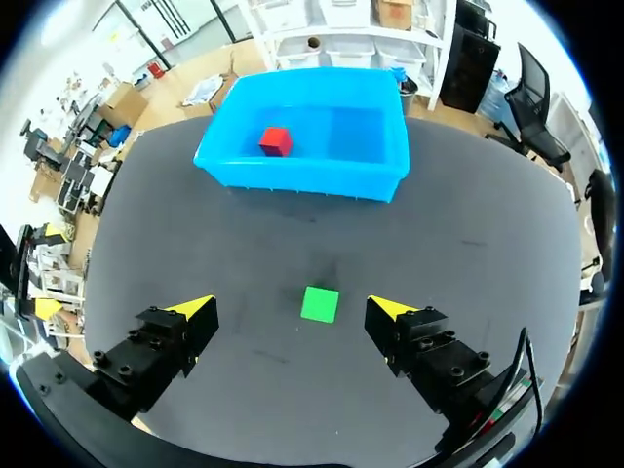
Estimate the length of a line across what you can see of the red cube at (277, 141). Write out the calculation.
True size: about 4.1 cm
Opposite edges: (259, 141), (292, 141)
Apparent size = 292 - 259 = 33 px
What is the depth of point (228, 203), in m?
0.257
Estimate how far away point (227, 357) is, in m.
0.198
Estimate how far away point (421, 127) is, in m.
0.231
